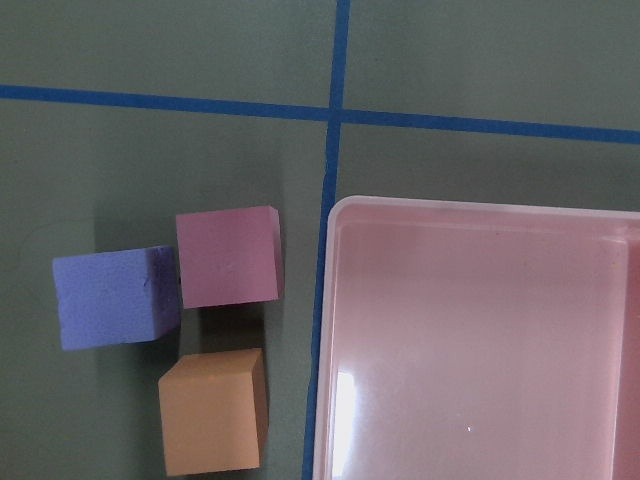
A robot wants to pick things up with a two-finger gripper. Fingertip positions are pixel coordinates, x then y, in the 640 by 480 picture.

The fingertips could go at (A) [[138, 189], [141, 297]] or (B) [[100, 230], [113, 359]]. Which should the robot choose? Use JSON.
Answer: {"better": "B", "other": "finger_hits_object"}

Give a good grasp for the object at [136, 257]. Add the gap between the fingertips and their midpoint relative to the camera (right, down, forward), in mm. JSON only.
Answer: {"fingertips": [[107, 231], [121, 358]], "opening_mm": 88, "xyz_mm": [-142, 39, 317]}

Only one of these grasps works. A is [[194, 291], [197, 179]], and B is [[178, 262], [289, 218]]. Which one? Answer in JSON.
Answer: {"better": "B", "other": "finger_hits_object"}

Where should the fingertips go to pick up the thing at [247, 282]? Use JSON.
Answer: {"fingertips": [[176, 260], [294, 250]]}

